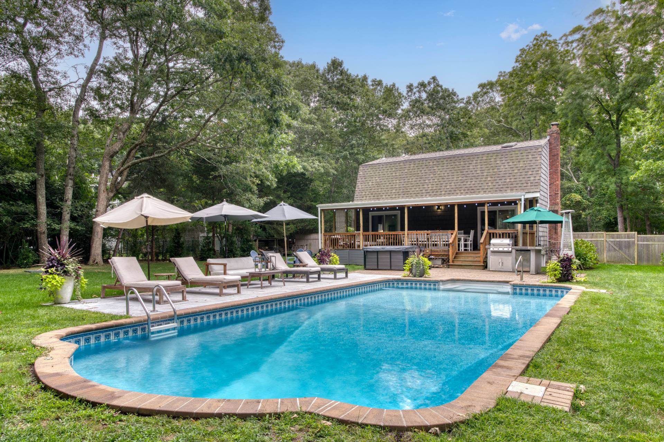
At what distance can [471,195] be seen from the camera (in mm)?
16500

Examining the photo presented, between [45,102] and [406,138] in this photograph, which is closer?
[45,102]

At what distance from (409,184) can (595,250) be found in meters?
8.33

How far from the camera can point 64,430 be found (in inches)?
99.2

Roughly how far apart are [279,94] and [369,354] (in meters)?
11.0

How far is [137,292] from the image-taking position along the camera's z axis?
592 centimetres

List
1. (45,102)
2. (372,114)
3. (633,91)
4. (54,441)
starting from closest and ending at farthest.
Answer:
(54,441) < (45,102) < (633,91) < (372,114)

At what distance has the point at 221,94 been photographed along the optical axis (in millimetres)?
14680

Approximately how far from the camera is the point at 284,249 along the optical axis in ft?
83.8

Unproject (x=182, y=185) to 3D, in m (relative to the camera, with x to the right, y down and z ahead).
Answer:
(-7.38, -1.77, 19.58)

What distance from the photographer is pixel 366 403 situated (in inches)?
147

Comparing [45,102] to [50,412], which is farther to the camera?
[45,102]

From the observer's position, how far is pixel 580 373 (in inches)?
139

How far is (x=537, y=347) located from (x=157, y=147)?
684 inches

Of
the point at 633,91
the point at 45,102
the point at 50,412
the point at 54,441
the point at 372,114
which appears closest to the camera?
the point at 54,441

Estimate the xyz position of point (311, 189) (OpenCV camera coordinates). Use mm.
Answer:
(-1420, -2246, 27859)

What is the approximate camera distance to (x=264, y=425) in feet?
8.55

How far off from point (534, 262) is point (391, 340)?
9.51 m

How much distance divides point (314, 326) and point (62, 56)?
52.6 feet

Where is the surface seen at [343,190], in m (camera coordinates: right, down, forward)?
(0.90, -2.29, 30.08)

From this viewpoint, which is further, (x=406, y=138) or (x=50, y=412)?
(x=406, y=138)

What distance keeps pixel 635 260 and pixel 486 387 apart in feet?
59.1

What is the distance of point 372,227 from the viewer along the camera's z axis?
21469mm
